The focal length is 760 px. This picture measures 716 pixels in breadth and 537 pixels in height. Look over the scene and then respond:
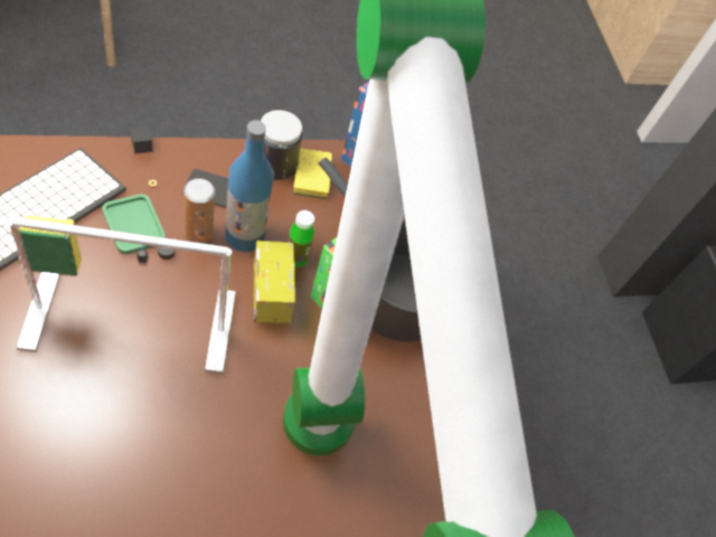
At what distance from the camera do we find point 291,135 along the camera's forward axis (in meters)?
1.467

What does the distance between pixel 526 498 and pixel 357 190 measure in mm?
395

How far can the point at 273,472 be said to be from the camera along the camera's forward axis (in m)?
1.229

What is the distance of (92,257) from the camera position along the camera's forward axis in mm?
1381

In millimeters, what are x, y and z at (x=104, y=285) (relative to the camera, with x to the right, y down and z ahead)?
(-445, 30, 1356)

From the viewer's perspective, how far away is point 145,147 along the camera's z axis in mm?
1518

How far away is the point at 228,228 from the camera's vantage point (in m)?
1.412

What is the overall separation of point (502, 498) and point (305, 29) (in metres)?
2.493

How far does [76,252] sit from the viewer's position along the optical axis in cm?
119.0

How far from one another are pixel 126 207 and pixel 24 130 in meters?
1.085

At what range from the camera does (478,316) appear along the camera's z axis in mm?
610

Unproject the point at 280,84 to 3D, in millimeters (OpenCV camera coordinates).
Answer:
(-267, -633, 2632)

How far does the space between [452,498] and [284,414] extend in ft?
2.286

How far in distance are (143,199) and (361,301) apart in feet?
2.186

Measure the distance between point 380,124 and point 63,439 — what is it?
2.508 feet

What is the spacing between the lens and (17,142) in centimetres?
148.8

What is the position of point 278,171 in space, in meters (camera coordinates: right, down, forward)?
(-0.159, -0.193, 1.527)

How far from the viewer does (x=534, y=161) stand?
266.0 centimetres
